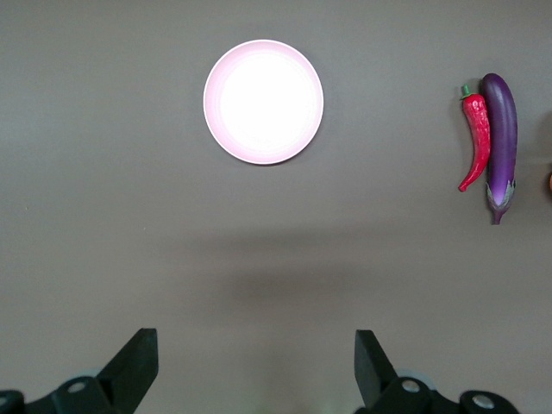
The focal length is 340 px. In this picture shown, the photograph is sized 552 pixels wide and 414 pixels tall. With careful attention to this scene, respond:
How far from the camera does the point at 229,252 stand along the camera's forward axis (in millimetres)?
603

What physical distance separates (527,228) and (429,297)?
8.16 inches

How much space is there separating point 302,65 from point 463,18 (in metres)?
0.271

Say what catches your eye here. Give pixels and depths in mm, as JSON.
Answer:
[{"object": "pink plate", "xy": [263, 102], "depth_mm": 558}]

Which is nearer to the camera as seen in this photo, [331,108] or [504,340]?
[331,108]

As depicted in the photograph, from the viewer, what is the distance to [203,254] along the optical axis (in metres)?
0.605

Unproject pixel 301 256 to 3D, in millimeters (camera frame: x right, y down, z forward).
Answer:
(41, 82, 600)

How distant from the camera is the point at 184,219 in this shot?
59.7 cm

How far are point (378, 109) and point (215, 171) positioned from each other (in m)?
0.297

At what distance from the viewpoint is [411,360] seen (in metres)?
0.623

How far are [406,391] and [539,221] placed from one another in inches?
25.07

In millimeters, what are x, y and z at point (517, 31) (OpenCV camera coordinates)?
(384, -289, 535)

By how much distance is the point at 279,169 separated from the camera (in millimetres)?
579

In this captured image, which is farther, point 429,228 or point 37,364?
point 37,364

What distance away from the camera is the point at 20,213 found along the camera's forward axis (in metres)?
0.604

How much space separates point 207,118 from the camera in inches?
21.58

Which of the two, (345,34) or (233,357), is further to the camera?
(233,357)

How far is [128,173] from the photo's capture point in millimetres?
588
